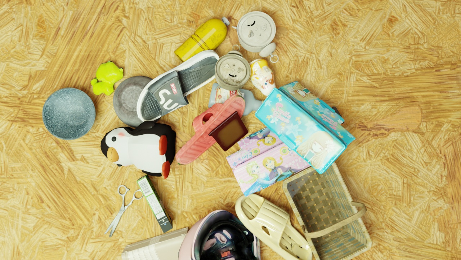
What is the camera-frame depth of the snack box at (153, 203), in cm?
86.6
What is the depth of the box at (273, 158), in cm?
87.1
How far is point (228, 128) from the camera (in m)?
0.86
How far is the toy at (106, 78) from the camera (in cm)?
90.1
